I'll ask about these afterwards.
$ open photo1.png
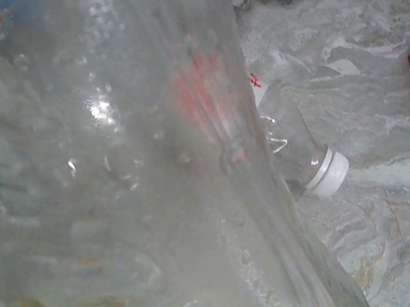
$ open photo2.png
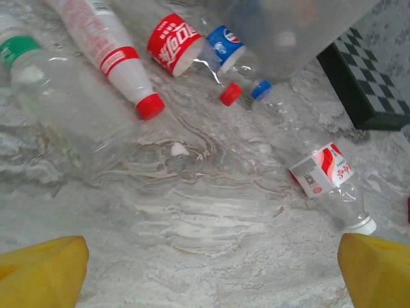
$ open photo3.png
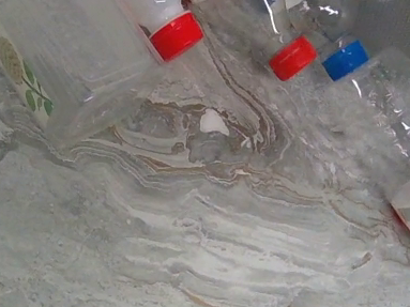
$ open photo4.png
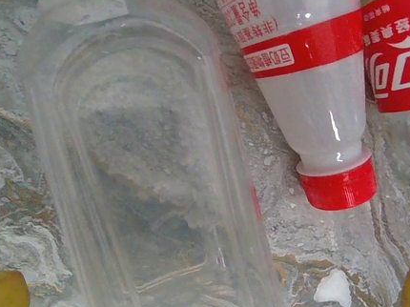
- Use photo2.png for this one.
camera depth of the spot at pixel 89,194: 23.1 cm
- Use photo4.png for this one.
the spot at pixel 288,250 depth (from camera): 17.3 cm
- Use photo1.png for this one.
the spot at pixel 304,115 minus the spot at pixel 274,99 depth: 8.4 cm
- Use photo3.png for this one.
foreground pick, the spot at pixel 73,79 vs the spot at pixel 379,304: The spot at pixel 73,79
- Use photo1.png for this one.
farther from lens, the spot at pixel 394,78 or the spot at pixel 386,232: The spot at pixel 394,78
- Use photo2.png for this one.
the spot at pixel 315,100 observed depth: 48.5 cm
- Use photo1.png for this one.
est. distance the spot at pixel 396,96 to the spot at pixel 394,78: 2.5 cm
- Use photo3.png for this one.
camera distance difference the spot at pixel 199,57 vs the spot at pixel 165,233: 5.6 cm
